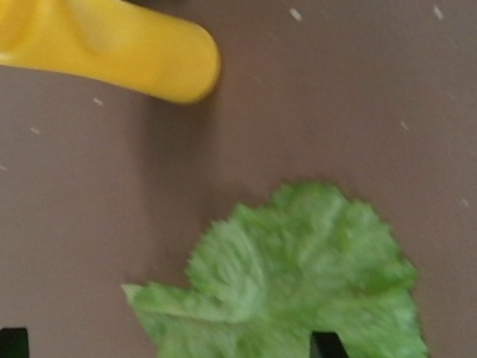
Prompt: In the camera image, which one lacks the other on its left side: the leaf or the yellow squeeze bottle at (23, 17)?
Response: the yellow squeeze bottle

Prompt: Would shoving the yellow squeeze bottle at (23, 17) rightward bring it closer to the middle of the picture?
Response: yes

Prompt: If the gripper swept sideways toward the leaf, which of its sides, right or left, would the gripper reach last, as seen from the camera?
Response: right

